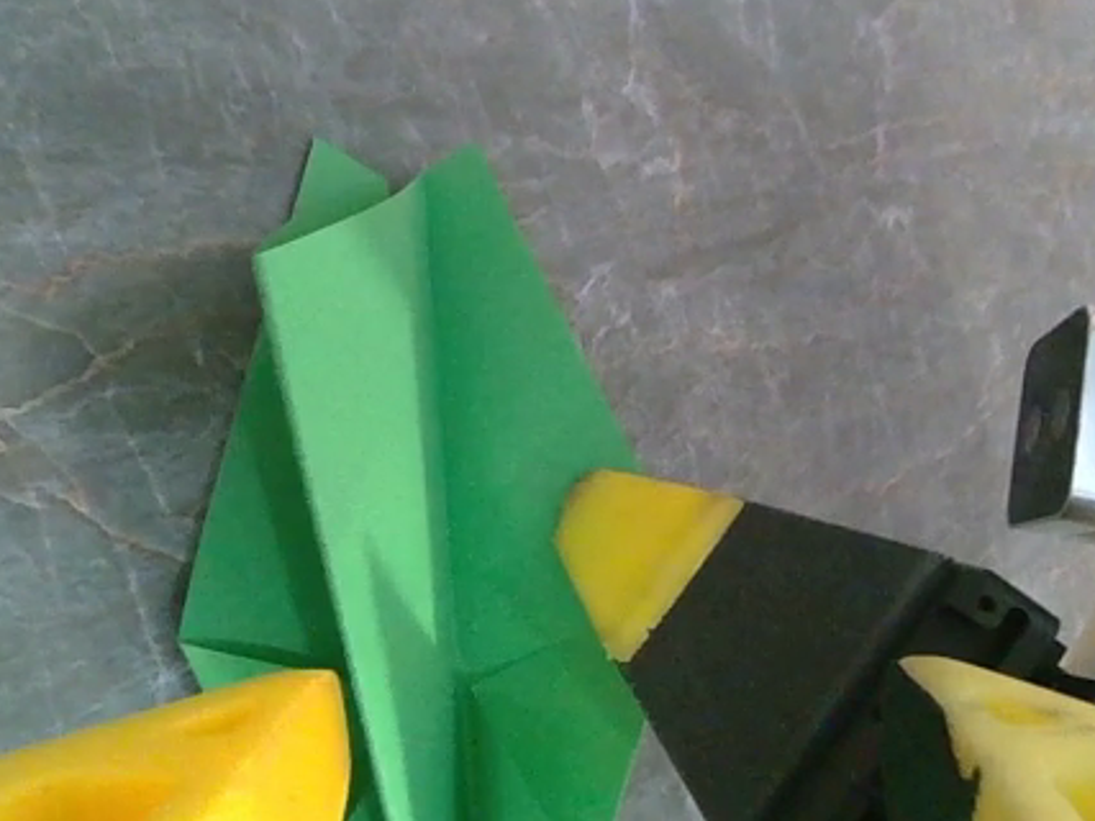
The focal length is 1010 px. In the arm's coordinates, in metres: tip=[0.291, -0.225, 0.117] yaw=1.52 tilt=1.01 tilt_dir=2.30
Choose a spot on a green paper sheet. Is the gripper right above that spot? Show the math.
Green paper sheet: pixel (419, 427)
Spot straight below the gripper: (132, 642)
Gap right in the picture ≈ 0.048 m
Gap up in the picture ≈ 0.037 m
Picture right, in the arm's axes = (cos(yaw), sin(yaw)) = (cos(1.52), sin(1.52)) = (0.051, 0.999)
Picture up, in the arm's axes = (-sin(yaw), cos(yaw)) = (-0.999, 0.051)
Move = gap right × picture right + gap up × picture up = 0.048 × (0.051, 0.999) + 0.037 × (-0.999, 0.051) = (-0.035, 0.050) m
Target = tip + move = (0.291, -0.225) + (-0.035, 0.050) = (0.256, -0.175) m
Length of the move = √((-0.035)² + 0.050²) = 0.061 m
Lined up (within 0.02 m)? 0.061 ≥ 0.02, so no
